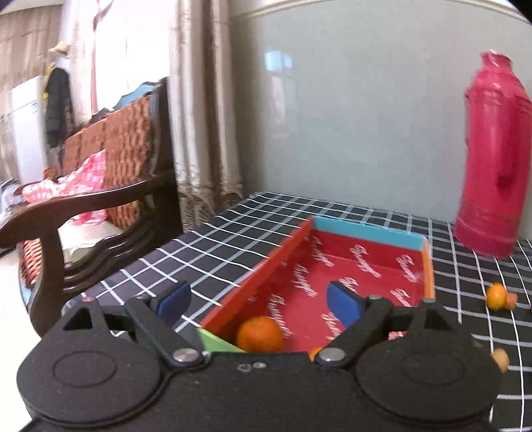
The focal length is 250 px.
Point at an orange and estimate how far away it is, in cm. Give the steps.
Location: (260, 334)
Opposite edges: (236, 333), (283, 333)
Size in pixels = 283 - 236 = 47 px
Actual size ≈ 3.9 cm
Distance = focal length · actual size / size in pixels = 250 · 3.9 / 47 = 20.7 cm
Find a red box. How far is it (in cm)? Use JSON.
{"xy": [413, 241], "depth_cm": 28.0}
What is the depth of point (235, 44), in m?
0.591
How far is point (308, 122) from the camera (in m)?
0.571
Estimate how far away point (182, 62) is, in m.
0.536
